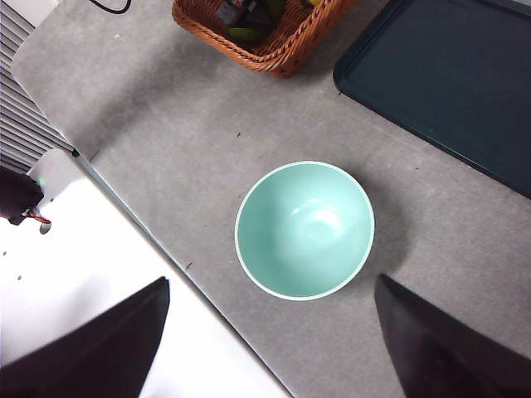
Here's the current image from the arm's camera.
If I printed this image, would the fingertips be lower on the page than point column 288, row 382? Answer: no
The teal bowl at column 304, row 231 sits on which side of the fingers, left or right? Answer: right
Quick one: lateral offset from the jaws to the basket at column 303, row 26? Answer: right by 3.1 cm
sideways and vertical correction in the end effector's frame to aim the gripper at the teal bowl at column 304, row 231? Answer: right by 3.2 cm, then down by 9.1 cm
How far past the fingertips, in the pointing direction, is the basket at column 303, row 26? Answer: 30.6 cm
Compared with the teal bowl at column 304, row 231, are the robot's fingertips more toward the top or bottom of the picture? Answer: bottom
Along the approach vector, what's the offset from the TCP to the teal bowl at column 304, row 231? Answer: 22.5 cm
